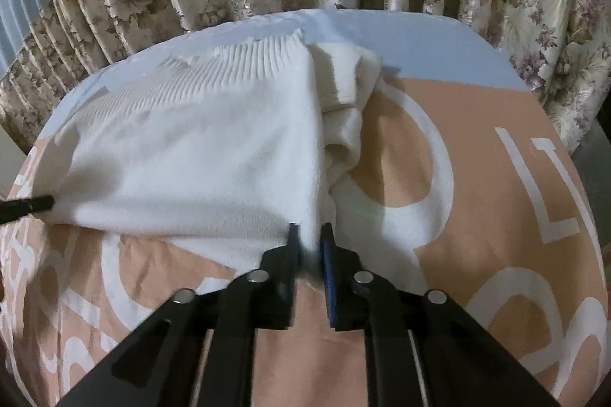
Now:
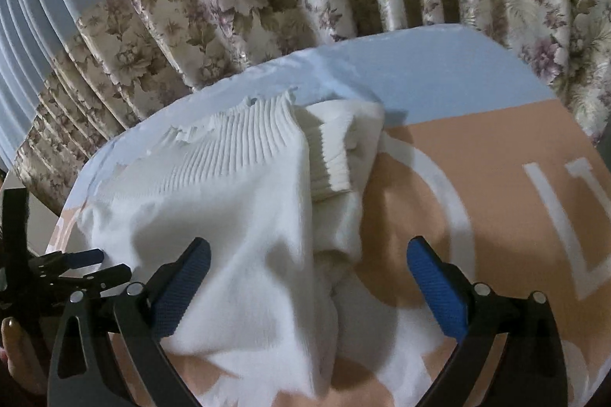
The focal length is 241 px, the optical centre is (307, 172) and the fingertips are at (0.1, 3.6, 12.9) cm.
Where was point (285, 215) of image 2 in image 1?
[295, 113]
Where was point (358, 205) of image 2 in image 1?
[359, 119]
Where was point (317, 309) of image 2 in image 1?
[321, 191]
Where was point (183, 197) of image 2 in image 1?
[182, 105]
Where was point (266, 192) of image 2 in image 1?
[275, 97]
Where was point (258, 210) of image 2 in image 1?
[266, 111]
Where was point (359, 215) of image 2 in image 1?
[360, 126]
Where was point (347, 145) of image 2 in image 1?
[355, 73]
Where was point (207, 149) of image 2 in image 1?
[213, 68]
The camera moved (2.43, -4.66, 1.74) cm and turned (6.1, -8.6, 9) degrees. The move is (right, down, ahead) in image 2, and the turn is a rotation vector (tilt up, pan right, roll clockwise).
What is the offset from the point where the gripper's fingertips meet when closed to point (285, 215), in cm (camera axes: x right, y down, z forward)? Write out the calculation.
Match in image 1: (295, 113)
Lens distortion: small
With the camera's turn undone = (295, 113) rotated by (-6.1, 8.6, -9) degrees = (324, 139)
Parallax in y = 139 − 215 = -76 px
Pixels from centre = 139 − 172 = -33 px
Depth = (focal length × move down − pixels from centre × move ahead) ÷ parallax = (241 × (-4.66) − (-33) × 1.74) ÷ (-76) = (-1123.06 − (-57.42)) ÷ (-76) = -1065.64 ÷ (-76) = 14.0 cm
Right of the camera = (x − centre x) × depth ÷ focal length = (285 − 307) × 14.0 ÷ 241 = -1.3 cm
Down from the camera = (y − centre y) × depth ÷ focal length = (215 − 172) × 14.0 ÷ 241 = 2.5 cm
Offset = (right, down, depth) − fingertips = (-1.3, 2.5, 14.0) − (0.1, 3.6, 12.9) = (-1.4, -1.1, 1.1) cm
Between the fingers? maybe
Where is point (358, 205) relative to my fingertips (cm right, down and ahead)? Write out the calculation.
Match in image 1: (359, 119)
Lens distortion: small
With the camera's turn undone = (359, 119) rotated by (-6.1, 8.6, -9) degrees = (390, 133)
Parallax in y = 133 − 205 = -72 px
Pixels from centre = 133 − 172 = -39 px
Depth = (focal length × move down − pixels from centre × move ahead) ÷ parallax = (241 × (-4.66) − (-39) × 1.74) ÷ (-72) = (-1123.06 − (-67.86)) ÷ (-72) = -1055.2 ÷ (-72) = 14.7 cm
Right of the camera ≈ 3.2 cm
Down from the camera ≈ 2.1 cm
Offset = (right, down, depth) − fingertips = (3.2, 2.1, 14.7) − (0.1, 3.6, 12.9) = (3.1, -1.5, 1.8) cm
Between the fingers? no
